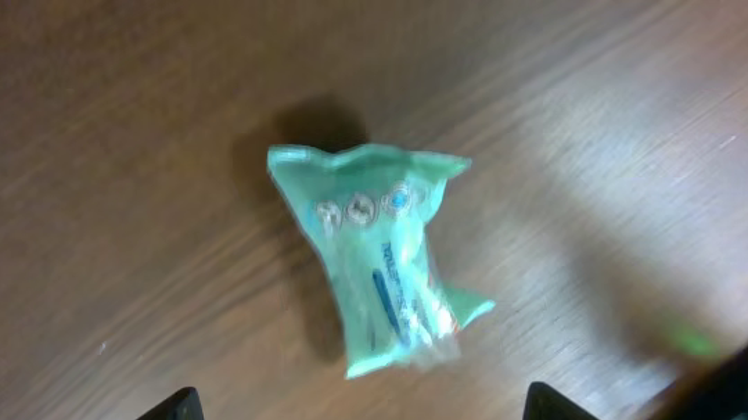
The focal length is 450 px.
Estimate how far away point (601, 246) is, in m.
0.286
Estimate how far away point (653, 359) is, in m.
0.345
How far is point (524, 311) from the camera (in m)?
0.283
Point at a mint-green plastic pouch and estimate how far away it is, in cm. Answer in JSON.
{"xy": [363, 193], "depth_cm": 17.7}
